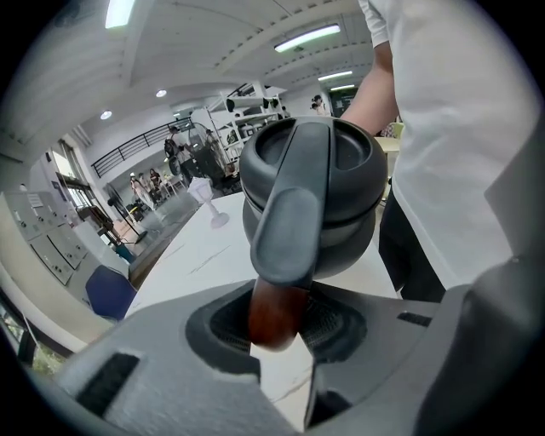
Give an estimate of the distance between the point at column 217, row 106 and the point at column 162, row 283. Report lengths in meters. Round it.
About 2.96 m.

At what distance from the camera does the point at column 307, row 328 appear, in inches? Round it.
It's roughly 3 in from the lens.

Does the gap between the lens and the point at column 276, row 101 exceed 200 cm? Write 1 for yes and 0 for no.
1

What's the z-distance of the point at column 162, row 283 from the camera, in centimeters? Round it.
Looks like 30 cm.

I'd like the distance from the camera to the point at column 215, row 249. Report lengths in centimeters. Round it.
36 cm or so.

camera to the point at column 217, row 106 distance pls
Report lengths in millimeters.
Approximately 1942 mm.

